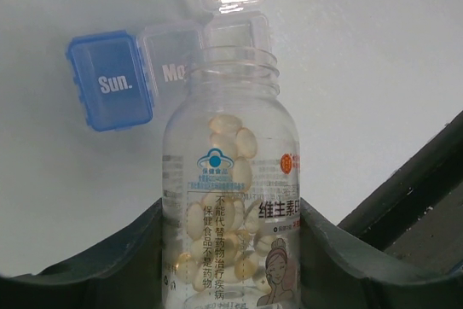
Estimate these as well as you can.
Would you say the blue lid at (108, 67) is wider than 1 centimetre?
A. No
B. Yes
B. Yes
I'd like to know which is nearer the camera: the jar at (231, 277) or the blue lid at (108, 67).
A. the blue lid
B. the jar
B. the jar
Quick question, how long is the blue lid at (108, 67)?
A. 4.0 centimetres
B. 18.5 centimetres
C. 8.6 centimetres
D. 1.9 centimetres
A. 4.0 centimetres
